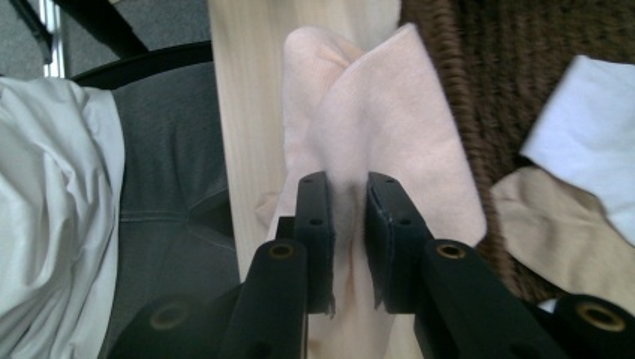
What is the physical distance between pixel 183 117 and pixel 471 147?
336 mm

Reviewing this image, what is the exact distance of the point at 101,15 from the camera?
467 mm

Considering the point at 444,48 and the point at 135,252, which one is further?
the point at 135,252

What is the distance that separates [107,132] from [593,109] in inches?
17.81

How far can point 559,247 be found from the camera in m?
0.199

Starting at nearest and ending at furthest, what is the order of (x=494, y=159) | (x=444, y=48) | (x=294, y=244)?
1. (x=294, y=244)
2. (x=444, y=48)
3. (x=494, y=159)

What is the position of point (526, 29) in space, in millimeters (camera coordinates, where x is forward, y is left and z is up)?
(243, -158, 113)

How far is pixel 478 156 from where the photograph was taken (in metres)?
0.120

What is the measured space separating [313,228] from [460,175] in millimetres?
62

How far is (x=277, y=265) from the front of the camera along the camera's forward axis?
65 millimetres

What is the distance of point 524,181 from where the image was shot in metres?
0.221

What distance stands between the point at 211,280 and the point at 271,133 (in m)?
0.181

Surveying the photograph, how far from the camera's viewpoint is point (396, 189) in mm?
93

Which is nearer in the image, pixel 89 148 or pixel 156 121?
pixel 89 148

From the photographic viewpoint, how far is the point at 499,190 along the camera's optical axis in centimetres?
22.4

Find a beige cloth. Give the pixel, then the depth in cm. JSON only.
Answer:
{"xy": [554, 231], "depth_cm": 20.1}

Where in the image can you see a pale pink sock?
(390, 127)

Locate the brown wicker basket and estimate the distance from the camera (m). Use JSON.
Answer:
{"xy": [457, 90], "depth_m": 0.136}

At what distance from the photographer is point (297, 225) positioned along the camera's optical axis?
7.8 centimetres

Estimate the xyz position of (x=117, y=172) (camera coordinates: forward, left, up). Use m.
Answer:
(0.359, 0.221, 0.007)

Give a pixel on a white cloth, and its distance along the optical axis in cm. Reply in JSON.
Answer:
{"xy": [592, 141], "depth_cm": 21.3}
